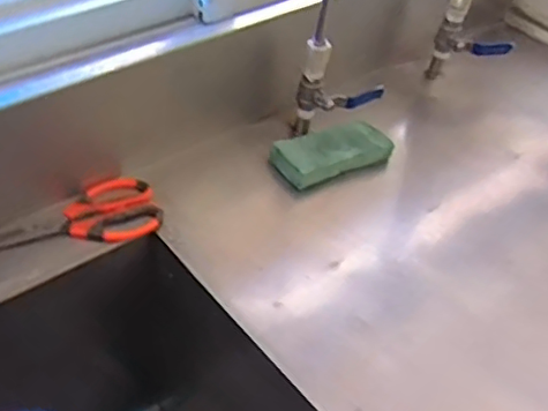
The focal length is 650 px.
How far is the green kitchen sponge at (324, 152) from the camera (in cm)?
82.2
